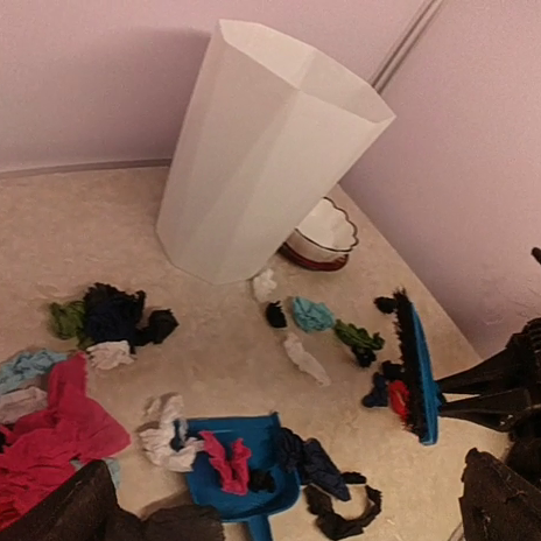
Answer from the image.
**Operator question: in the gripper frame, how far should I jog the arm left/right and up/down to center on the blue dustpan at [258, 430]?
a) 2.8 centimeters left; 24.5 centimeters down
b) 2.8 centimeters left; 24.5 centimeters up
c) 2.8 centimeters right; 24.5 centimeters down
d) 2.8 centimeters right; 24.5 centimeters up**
a

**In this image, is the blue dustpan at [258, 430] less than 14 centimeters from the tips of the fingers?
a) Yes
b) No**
b

